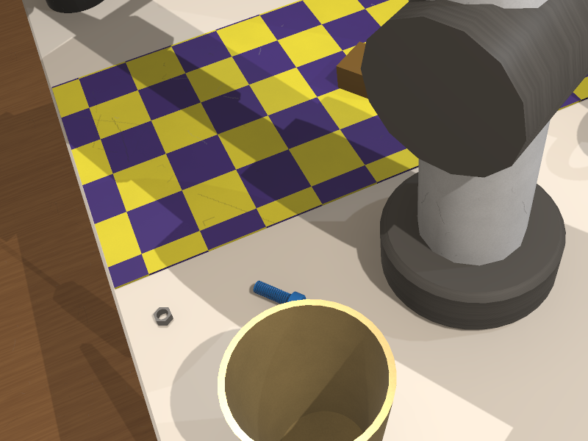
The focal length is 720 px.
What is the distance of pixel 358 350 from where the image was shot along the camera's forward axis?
12.59 inches

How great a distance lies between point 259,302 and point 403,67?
0.185m

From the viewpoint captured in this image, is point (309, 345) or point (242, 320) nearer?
point (309, 345)

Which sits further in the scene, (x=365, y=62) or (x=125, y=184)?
(x=125, y=184)

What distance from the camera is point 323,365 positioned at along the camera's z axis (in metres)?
0.342

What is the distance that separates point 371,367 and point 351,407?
0.050 metres

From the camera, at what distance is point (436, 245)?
0.382 m

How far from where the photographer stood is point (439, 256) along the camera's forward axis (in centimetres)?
38.5

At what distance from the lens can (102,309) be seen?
5.022 feet

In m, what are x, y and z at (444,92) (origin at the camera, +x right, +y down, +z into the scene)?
(0.059, -0.050, 0.281)

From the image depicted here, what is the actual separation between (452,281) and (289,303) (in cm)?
10.4

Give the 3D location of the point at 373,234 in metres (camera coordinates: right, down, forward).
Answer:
(0.049, 0.009, 0.444)

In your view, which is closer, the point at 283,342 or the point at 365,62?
the point at 365,62

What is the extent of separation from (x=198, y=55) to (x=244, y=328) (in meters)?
0.327

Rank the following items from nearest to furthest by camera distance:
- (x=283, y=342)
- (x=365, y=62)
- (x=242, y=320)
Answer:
(x=365, y=62), (x=283, y=342), (x=242, y=320)

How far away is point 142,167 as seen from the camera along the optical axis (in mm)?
502

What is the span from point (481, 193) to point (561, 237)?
79 mm

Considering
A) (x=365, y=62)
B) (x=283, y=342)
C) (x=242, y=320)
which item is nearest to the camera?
(x=365, y=62)

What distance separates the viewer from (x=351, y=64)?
51.5 cm

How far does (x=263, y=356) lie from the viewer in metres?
0.324

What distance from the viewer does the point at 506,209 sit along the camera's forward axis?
0.346 m

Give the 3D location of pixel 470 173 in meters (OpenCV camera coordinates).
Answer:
(0.075, -0.020, 0.304)

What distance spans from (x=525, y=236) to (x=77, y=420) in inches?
46.68
